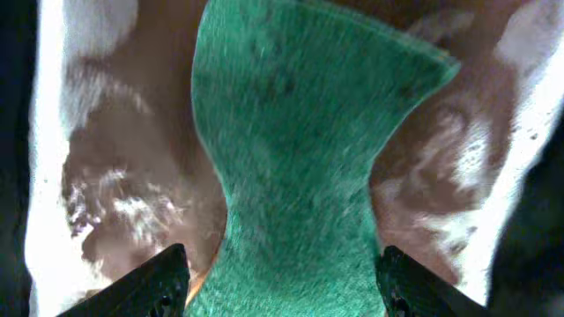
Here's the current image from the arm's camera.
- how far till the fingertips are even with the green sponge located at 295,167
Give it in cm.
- 1.7 centimetres.
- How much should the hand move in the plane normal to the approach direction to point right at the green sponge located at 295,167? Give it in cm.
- 0.5 centimetres right, 2.6 centimetres up.
